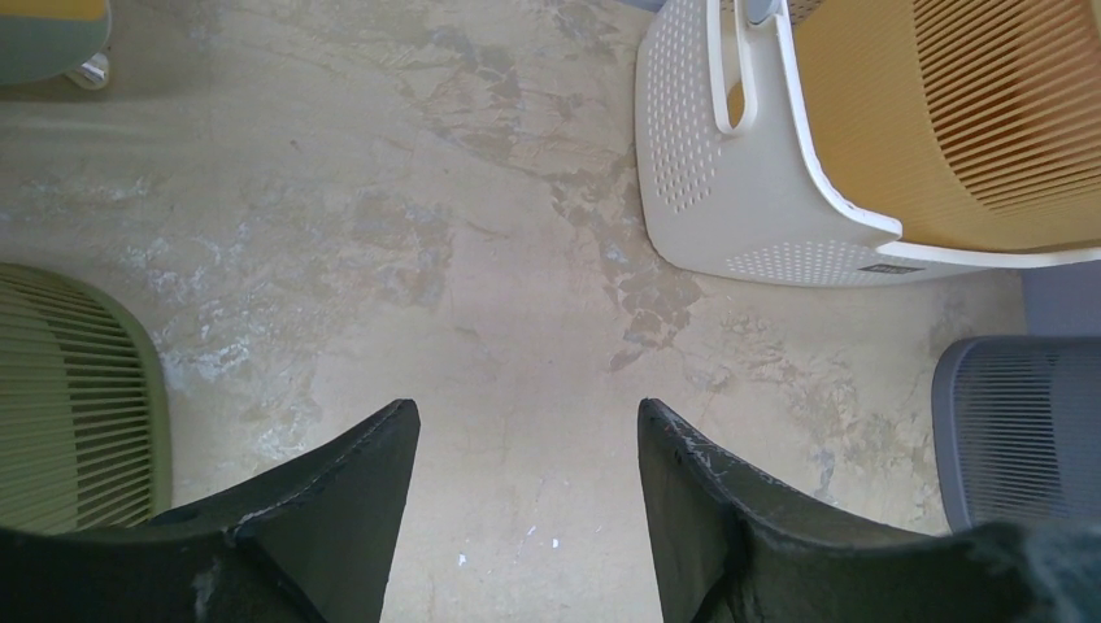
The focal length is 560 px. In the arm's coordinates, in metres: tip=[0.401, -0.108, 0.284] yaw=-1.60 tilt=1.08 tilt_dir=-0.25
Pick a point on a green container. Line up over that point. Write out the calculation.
Green container: pixel (86, 448)
Where the gripper would land: (402, 418)
Gap right in the picture ~ -0.151 m
Gap up in the picture ~ -0.016 m
Picture right, in the arm's axes = (cos(yaw), sin(yaw)) = (cos(-1.60), sin(-1.60)) = (-0.029, -1.000)
Picture up, in the arm's axes = (-sin(yaw), cos(yaw)) = (1.000, -0.029)
Move = gap right * picture right + gap up * picture up = -0.151 * (-0.029, -1.000) + (-0.016) * (1.000, -0.029) = (-0.012, 0.151) m
Target = tip + move = (0.401, -0.108) + (-0.012, 0.151) = (0.389, 0.043) m
Distance to move = sqrt((-0.012)**2 + 0.151**2) = 0.151 m
Lined up already (within 0.02 m)? 0.151 >= 0.02, so no
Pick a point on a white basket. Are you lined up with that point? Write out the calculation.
White basket: pixel (751, 219)
Where the gripper would land: (402, 418)
Gap right in the picture ~ 0.207 m
Gap up in the picture ~ 0.133 m
Picture right, in the arm's axes = (cos(yaw), sin(yaw)) = (cos(-1.60), sin(-1.60)) = (-0.029, -1.000)
Picture up, in the arm's axes = (-sin(yaw), cos(yaw)) = (1.000, -0.029)
Move = gap right * picture right + gap up * picture up = 0.207 * (-0.029, -1.000) + 0.133 * (1.000, -0.029) = (0.127, -0.211) m
Target = tip + move = (0.401, -0.108) + (0.127, -0.211) = (0.528, -0.319) m
Distance to move = sqrt(0.127**2 + (-0.211)**2) = 0.246 m
Lined up (within 0.02 m)? 0.246 >= 0.02, so no
